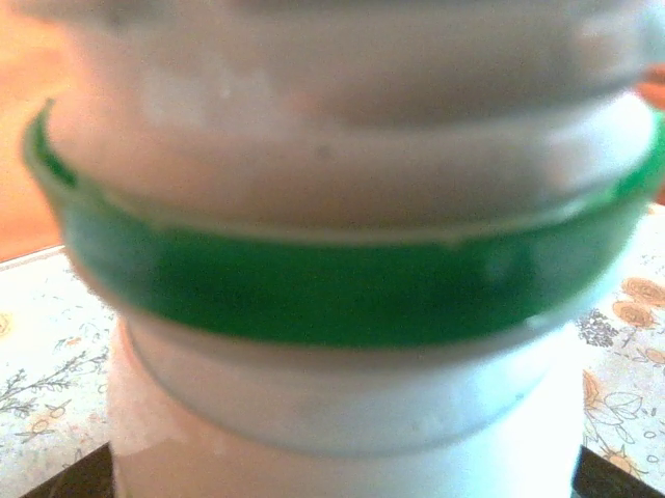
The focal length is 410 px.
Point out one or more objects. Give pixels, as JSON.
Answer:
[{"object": "green band", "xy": [333, 292]}]

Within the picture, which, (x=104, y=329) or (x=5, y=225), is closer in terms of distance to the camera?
(x=104, y=329)

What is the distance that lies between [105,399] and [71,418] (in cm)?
1.7

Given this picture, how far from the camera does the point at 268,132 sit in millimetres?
199

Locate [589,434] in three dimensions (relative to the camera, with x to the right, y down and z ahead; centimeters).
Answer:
(13.9, 10.1, 21.7)

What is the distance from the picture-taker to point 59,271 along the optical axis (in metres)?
0.300

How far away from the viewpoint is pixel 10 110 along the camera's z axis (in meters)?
0.298

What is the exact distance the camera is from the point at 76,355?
23.8 cm

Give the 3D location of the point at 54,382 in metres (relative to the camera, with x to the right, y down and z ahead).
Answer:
(-0.154, 0.074, 0.222)

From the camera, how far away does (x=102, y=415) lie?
0.208 meters

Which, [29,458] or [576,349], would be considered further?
[576,349]

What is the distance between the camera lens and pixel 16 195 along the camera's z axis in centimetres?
32.3

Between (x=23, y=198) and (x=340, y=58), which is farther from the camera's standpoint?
(x=23, y=198)

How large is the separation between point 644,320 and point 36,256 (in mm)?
467

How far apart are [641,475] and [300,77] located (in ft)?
0.855

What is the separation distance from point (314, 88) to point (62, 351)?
21.1 centimetres

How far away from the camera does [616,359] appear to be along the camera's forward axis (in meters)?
0.263

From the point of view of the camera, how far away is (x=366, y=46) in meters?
0.201
